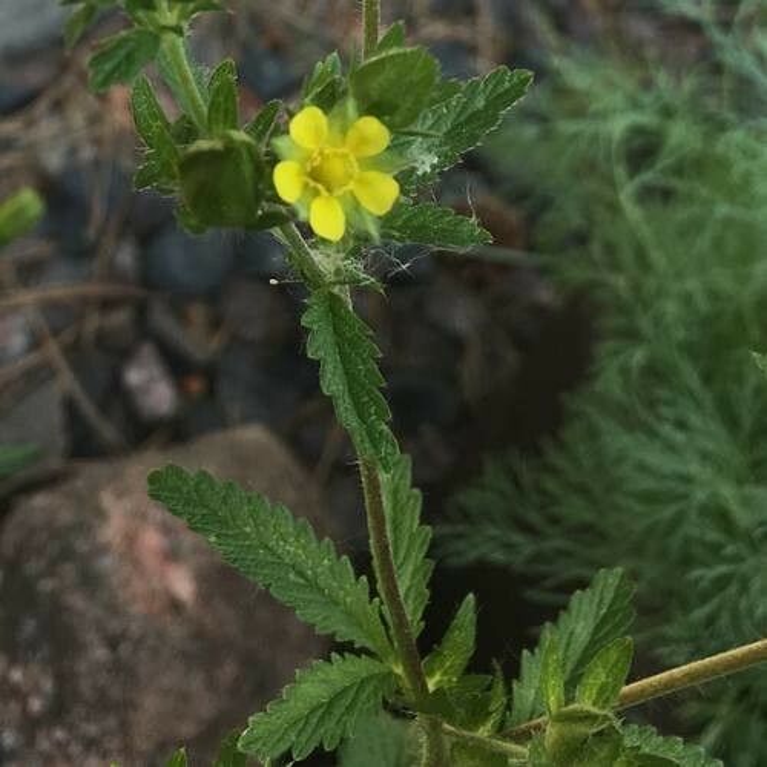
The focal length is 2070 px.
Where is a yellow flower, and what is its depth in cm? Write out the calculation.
Location: (335, 171)
Edge pixels: (299, 112), (375, 215)
Apparent size = √((375 - 299)² + (215 - 112)²) = 128 px
Actual size ≈ 1.1 cm
Distance from the camera = focal length · actual size / apparent size = 2070 · 1.1 / 128 = 17.8 cm
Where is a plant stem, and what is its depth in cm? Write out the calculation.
Location: (390, 582)
Edge pixels: (362, 459), (421, 704)
Apparent size = √((421 - 362)² + (704 - 459)²) = 252 px
Actual size ≈ 2.6 cm
Distance from the camera = focal length · actual size / apparent size = 2070 · 2.6 / 252 = 21.4 cm
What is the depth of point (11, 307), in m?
0.401
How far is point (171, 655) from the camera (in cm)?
31.8
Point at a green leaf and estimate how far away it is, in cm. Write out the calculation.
Location: (275, 553)
Edge pixels: (161, 470), (388, 645)
Apparent size = √((388 - 161)² + (645 - 470)²) = 287 px
Actual size ≈ 3.2 cm
Distance from the camera = focal length · actual size / apparent size = 2070 · 3.2 / 287 = 23.1 cm
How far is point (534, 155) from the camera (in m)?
0.409
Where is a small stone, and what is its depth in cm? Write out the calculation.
Location: (151, 385)
Edge pixels: (138, 347), (161, 421)
Apparent size = √((161 - 138)² + (421 - 347)²) = 77 px
Actual size ≈ 1.5 cm
Distance from the camera = focal length · actual size / apparent size = 2070 · 1.5 / 77 = 40.3 cm
